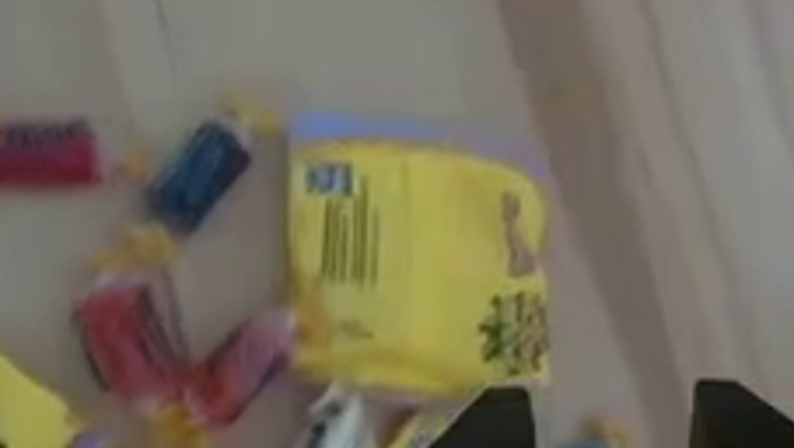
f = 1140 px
Question: camera to the yellow packet @ (414, 211) distance pls
Report lengths in m.
Answer: 0.313m

Question: Tell me how wide the yellow packet @ (414, 211) is. Report lengths in m.
Answer: 0.070m

